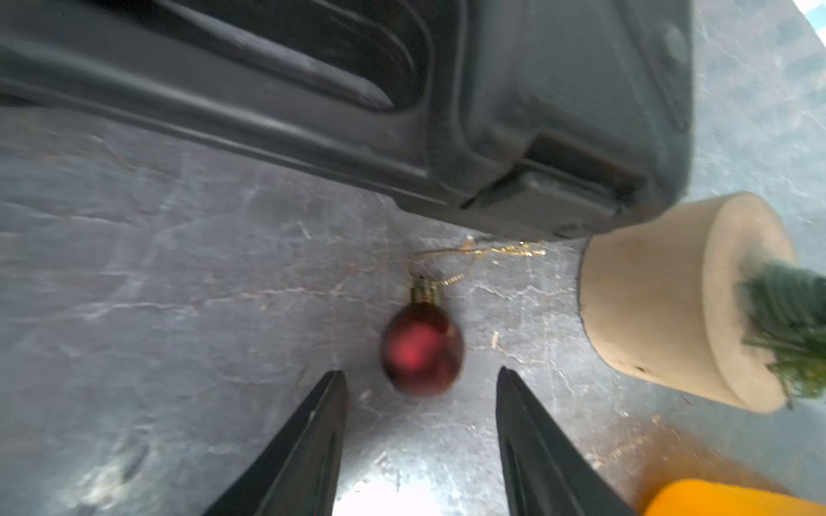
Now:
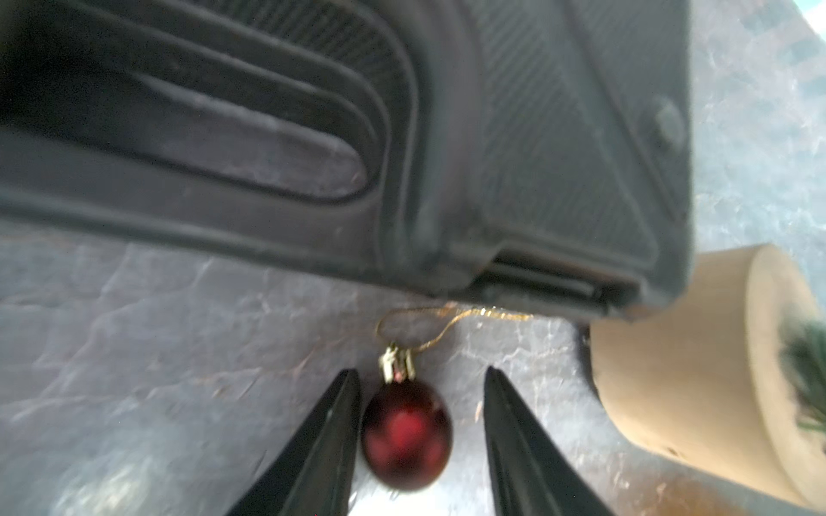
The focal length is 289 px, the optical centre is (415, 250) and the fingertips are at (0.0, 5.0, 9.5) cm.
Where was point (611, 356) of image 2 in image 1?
[596, 290]
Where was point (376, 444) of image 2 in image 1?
[396, 351]
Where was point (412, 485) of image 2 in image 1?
[426, 391]
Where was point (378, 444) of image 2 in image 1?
[398, 351]
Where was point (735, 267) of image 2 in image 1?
[707, 210]
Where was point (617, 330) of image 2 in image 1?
[603, 266]
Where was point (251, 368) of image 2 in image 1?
[293, 288]
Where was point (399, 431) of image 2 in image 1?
[417, 342]
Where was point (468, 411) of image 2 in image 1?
[485, 339]
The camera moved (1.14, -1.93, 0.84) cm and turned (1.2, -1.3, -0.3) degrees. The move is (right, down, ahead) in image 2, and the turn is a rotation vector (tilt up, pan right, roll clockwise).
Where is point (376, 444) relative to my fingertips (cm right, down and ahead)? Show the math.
Same point in image 1: (396, 351)
Lens distortion: small
With the camera's turn undone = (396, 351) rotated by (-1.2, 1.3, 0.3) degrees = (402, 358)
Parallax in y = 358 - 444 = -86 px
Pixels from centre = 358 - 250 = 108 px
Depth = (focal length * move down - pixels from centre * move ahead) / parallax = (289 * (-1.93) - 108 * 0.84) / (-86) = (-557.77 - 90.72) / (-86) = -648.49 / (-86) = 7.5 cm
Right of the camera ~ -1.0 cm
Down from the camera ~ 4.8 cm
From the fingertips = (right, down, depth) - fingertips = (-1.0, 4.8, 7.5) - (0.0, 5.0, 9.5) = (-1.0, -0.2, -2.0) cm
Between the fingers? maybe
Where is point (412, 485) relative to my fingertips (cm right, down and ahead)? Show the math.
Same point in image 1: (426, 391)
Lens distortion: small
With the camera's turn undone = (426, 391) rotated by (-1.2, 1.3, 0.3) degrees = (432, 399)
Parallax in y = 399 - 485 = -86 px
Pixels from centre = 399 - 250 = 149 px
Depth = (focal length * move down - pixels from centre * move ahead) / parallax = (289 * (-1.93) - 149 * 0.84) / (-86) = (-557.77 - 125.16) / (-86) = -682.93 / (-86) = 7.9 cm
Right of the camera ~ -0.1 cm
Down from the camera ~ 6.1 cm
From the fingertips = (right, down, depth) - fingertips = (-0.1, 6.1, 7.9) - (0.0, 5.0, 9.5) = (-0.1, 1.1, -1.6) cm
Between the fingers? yes
